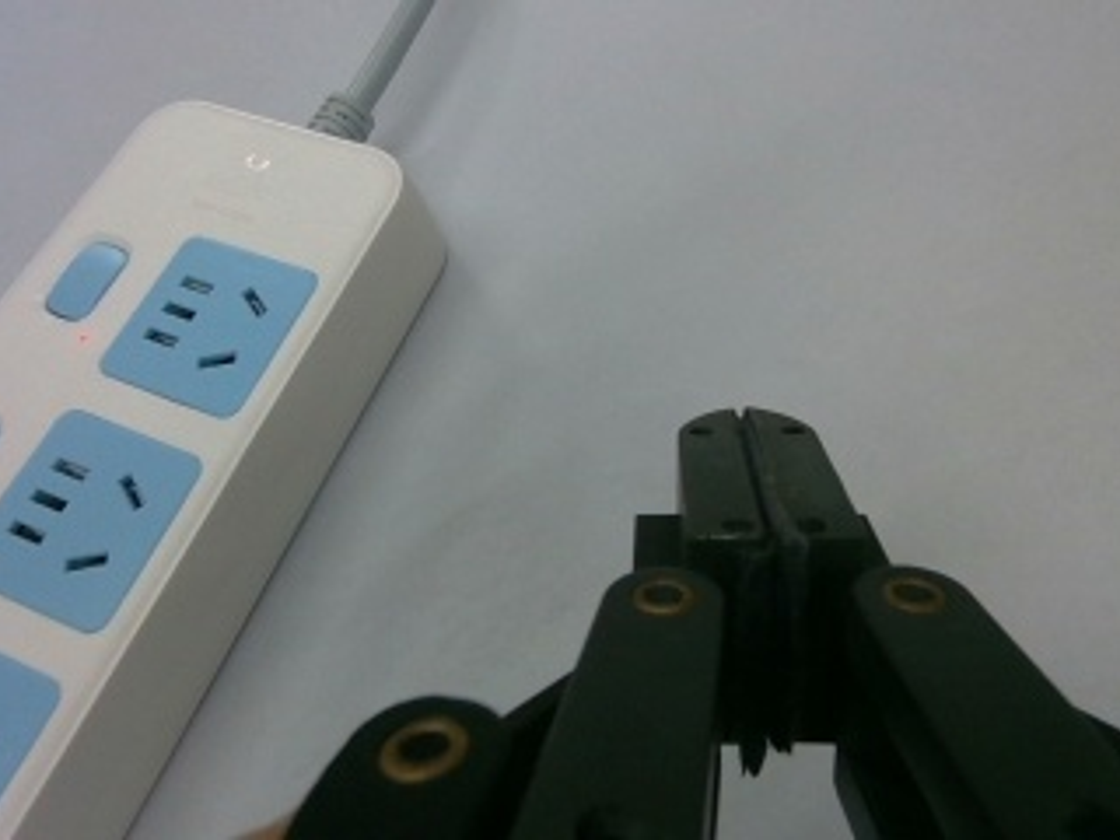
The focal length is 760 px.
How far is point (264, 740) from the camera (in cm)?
14.9
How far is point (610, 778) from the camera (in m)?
0.05
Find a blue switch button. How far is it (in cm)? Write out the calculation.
Position in the image: (92, 271)
Edges: (59, 317), (110, 246)
Apparent size = √((110 − 59)² + (317 − 246)²) = 87 px
Actual size ≈ 1.8 cm
Depth = focal length × actual size ÷ apparent size = 760 × 1.8 ÷ 87 = 15.7 cm
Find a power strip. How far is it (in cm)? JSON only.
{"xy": [155, 386], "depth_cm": 14.7}
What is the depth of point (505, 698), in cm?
14.9
